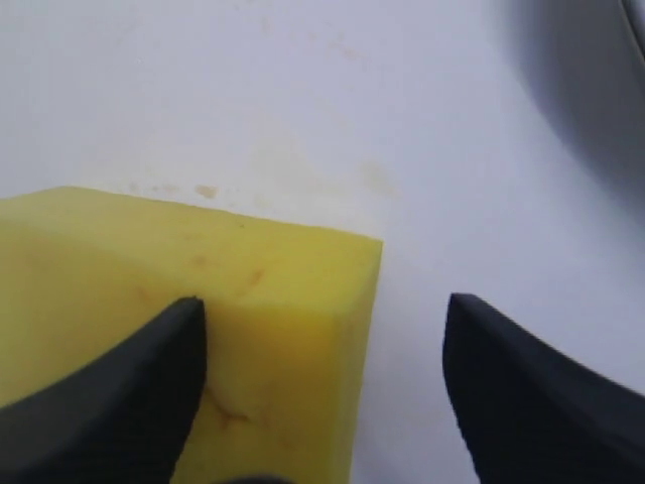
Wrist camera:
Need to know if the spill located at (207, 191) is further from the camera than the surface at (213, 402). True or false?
True.
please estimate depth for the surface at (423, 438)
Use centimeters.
18.8 cm, roughly.
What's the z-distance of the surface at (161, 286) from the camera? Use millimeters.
122 mm, roughly.
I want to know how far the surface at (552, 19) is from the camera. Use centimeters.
Close to 14.7 cm.
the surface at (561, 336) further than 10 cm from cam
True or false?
True.
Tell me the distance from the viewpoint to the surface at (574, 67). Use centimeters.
About 14.9 cm.
